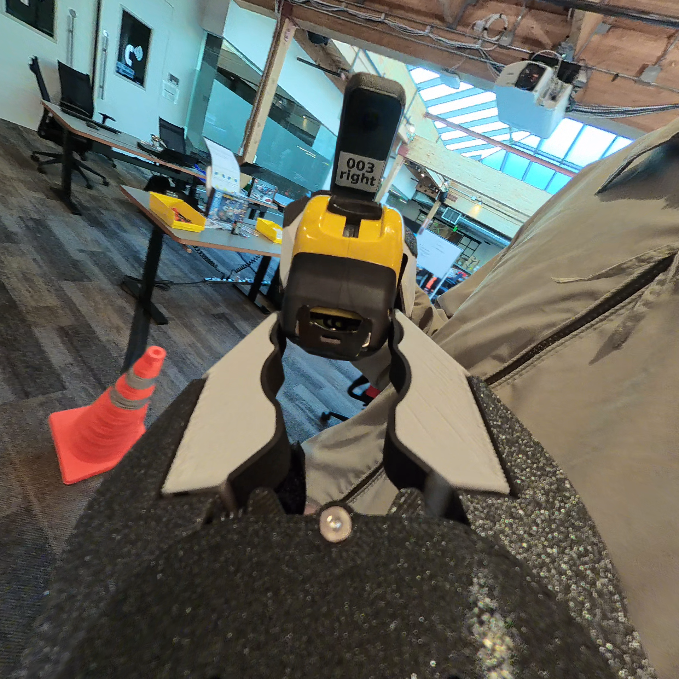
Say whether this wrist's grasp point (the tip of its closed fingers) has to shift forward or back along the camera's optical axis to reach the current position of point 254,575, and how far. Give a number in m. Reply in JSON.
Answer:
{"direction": "back", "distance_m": 0.107}

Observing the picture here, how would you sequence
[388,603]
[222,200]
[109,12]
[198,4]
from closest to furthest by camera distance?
[388,603], [222,200], [109,12], [198,4]

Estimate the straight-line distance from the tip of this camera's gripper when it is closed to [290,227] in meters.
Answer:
0.093

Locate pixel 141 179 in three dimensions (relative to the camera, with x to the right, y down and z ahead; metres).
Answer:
(-3.252, -2.630, 4.681)

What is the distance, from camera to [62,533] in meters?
0.980

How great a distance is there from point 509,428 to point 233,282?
3378mm

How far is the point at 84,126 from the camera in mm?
2580

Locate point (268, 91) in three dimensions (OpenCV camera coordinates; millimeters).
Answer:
(-1094, -3807, 4372)

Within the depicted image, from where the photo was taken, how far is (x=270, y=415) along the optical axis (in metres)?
0.078

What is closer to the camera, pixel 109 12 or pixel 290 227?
pixel 290 227

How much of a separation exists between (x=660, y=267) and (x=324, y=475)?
1.024 feet

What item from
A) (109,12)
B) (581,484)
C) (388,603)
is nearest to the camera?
(388,603)

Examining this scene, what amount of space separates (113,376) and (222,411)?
1920 mm

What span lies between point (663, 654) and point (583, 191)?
312 mm

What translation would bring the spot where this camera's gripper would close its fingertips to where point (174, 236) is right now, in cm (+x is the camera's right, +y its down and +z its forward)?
(-99.0, -60.1, 155.3)

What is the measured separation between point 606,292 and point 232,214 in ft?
8.731

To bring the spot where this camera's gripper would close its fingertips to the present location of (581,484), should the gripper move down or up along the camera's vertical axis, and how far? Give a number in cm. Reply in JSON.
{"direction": "down", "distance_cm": 9.2}

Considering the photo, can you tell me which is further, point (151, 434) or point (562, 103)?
point (562, 103)

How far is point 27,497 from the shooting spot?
1.010 meters

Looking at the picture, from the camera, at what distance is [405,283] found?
0.184 metres

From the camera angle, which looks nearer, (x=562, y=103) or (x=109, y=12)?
(x=562, y=103)

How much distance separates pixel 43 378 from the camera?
54.14 inches

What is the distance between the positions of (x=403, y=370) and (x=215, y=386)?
0.204ft

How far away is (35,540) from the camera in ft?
3.075

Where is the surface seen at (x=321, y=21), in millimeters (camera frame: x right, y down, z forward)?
(-232, -4128, 3697)

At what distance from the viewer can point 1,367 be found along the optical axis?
1329 millimetres

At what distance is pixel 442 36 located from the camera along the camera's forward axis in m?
3.013
